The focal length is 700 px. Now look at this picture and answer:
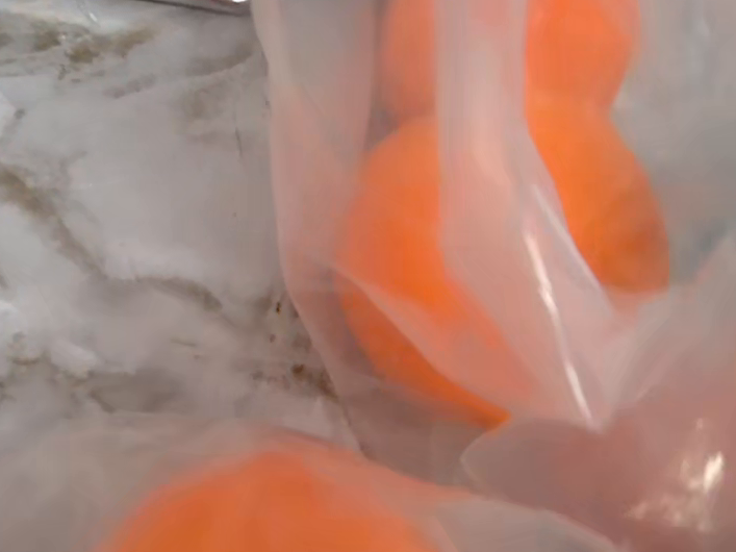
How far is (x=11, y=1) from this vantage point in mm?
187

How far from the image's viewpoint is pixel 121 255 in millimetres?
173

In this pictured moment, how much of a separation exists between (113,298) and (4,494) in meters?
0.051

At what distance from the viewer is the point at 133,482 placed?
0.152 meters

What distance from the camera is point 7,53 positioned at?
0.590ft

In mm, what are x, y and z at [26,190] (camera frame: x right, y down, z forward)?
(-87, -20, 167)

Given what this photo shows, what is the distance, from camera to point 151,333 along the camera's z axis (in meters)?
0.168

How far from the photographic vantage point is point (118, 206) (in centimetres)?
17.8

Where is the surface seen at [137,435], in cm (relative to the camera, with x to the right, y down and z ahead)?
(-5.5, 3.5, 15.6)

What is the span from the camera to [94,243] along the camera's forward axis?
0.170 m

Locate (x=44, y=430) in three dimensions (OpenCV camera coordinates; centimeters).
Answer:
(-7.3, 3.3, 14.6)

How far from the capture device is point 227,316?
18.0cm

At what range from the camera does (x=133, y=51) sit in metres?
0.200
